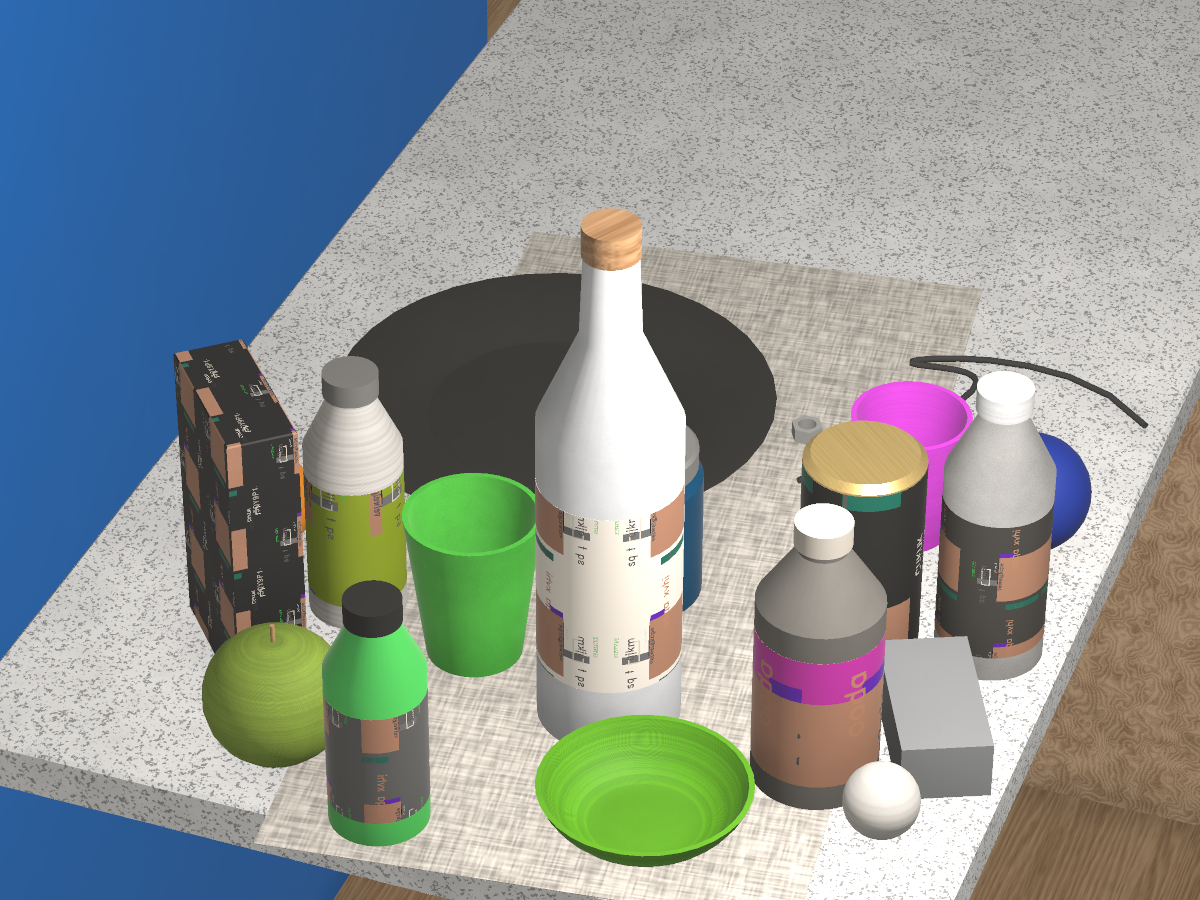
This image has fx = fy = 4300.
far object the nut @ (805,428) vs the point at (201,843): the point at (201,843)
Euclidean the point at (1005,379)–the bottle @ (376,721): 1.2 feet
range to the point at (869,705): 7.1 feet
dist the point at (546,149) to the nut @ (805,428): 1.1 feet
